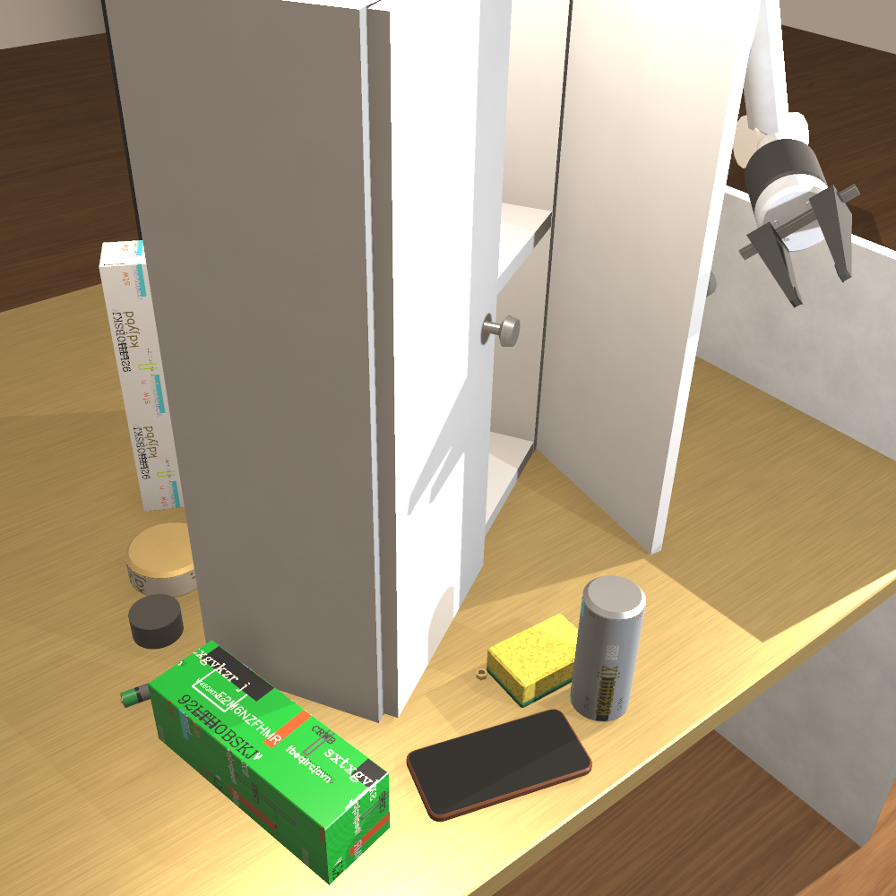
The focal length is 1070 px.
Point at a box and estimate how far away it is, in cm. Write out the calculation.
Pixel: (272, 759)
Edges: (171, 668), (373, 842)
Span in pixels = sqrt((373 - 171)**2 + (842 - 668)**2) = 267 px
Real span ~ 22.3 cm
Depth = focal length * real span / span in pixels = 1070 * 22.3 / 267 = 89.4 cm
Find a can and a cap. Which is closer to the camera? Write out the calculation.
Can: at (607, 647), depth ~ 89.9 cm
Cap: at (156, 621), depth ~ 101.3 cm
Comparison: 89.9 < 101.3
Closer to the camera: can
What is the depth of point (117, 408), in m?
1.35
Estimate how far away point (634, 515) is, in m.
1.15
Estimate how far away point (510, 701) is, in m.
0.97
